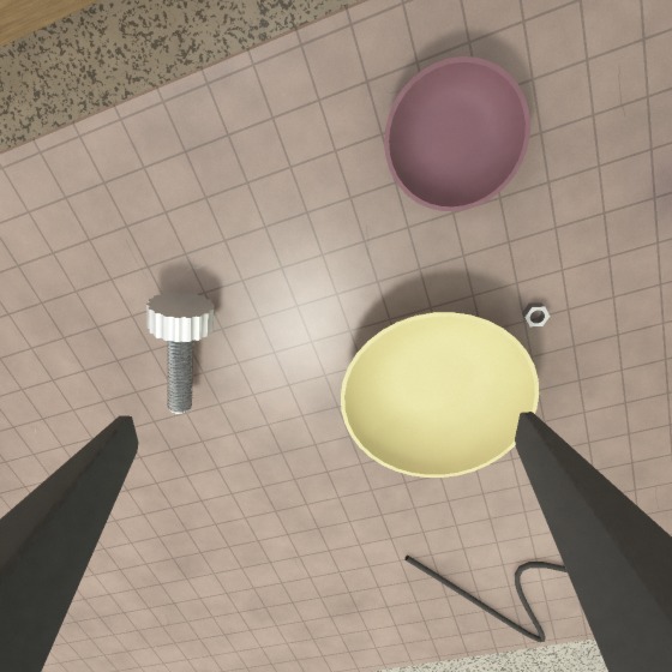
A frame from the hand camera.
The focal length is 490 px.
distance from camera to the nut @ [540, 318] in centimeters?
Answer: 37
In this image, is the bowl @ [438, 394] over 80 cm away from the camera? Return a boolean.
Answer: False
Does point [665, 252] lie farther from the camera than point [595, 53]? Return a boolean.
Answer: True
What distance is point [49, 336] from the camera at in centimeters?
Answer: 41
The bolt @ [179, 325] is how far from the camera in centimeters?
Answer: 34
How distant is point [583, 83] from the bowl @ [438, 394] in centimeters?
Answer: 24
